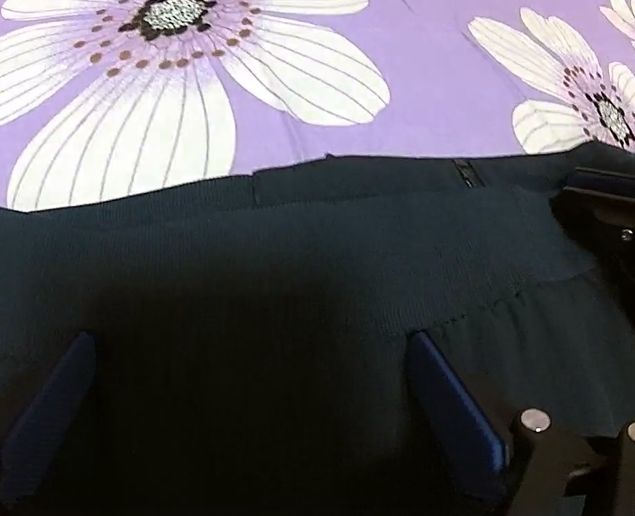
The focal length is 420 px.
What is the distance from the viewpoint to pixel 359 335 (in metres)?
0.12

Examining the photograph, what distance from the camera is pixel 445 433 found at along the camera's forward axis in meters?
0.09

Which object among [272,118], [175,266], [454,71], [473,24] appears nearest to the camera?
[175,266]

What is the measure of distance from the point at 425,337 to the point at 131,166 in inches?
4.59

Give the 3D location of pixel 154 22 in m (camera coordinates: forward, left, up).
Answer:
(0.182, 0.081, 0.122)

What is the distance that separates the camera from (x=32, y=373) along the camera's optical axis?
0.08 m

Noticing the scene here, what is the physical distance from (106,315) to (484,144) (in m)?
0.18

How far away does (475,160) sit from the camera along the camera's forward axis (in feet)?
0.55

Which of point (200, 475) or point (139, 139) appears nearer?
point (200, 475)

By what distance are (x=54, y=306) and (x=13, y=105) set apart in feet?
0.36

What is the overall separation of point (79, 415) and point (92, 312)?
3.0cm

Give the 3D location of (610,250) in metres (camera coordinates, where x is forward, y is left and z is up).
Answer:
(0.152, -0.130, 0.000)

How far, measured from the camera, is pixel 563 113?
0.725 ft

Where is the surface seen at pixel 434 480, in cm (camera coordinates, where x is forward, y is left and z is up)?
(10.3, -3.5, -6.2)

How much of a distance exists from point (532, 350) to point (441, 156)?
0.305 ft

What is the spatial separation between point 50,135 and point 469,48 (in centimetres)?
23.7

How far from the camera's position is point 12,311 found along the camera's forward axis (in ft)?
0.32

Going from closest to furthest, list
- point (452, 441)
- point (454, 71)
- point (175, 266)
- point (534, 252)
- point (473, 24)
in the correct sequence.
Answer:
point (452, 441)
point (175, 266)
point (534, 252)
point (454, 71)
point (473, 24)

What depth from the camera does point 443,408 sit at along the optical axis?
0.316 feet

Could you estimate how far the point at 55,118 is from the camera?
0.14 meters

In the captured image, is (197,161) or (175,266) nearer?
(175,266)

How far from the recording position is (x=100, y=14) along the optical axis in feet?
0.59

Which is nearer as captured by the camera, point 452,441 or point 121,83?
point 452,441
